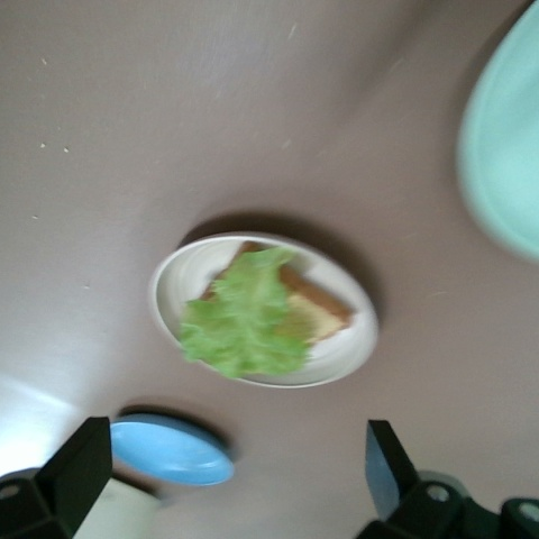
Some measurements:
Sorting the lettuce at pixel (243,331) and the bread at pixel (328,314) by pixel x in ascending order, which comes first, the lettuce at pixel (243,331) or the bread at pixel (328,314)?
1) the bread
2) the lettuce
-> 2
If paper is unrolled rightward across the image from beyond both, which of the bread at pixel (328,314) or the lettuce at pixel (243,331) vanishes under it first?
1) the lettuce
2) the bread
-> 1
